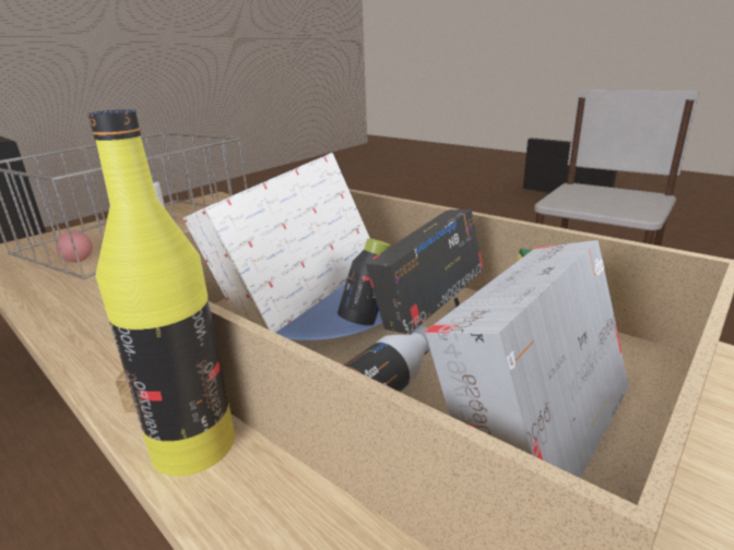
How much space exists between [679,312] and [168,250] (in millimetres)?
543

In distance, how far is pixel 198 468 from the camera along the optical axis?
0.428 meters

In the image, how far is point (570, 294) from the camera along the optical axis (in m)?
0.393

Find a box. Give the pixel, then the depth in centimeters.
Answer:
(282, 242), 57.0 centimeters

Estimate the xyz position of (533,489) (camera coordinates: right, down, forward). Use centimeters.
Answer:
(9.3, 12.0, 27.0)

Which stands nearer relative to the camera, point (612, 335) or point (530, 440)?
point (530, 440)

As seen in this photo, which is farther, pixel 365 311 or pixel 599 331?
pixel 365 311

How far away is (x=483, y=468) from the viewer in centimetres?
29.0

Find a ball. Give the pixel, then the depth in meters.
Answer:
[80, 242], 0.870 meters

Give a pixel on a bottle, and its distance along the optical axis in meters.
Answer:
(158,311), 0.362 meters

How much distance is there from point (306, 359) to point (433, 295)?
23.4 centimetres

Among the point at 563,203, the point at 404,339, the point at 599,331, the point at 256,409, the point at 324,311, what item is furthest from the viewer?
the point at 563,203

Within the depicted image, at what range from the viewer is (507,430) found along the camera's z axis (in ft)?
1.090

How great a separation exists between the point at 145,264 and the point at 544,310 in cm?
29.2

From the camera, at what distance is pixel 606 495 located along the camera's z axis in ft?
0.817

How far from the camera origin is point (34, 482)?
1.305 meters

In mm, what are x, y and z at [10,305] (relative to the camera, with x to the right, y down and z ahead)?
(-544, 46, 746)

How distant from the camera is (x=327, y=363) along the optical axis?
36.6 cm

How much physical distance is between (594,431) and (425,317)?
215 millimetres

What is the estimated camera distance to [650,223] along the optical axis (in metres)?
1.637
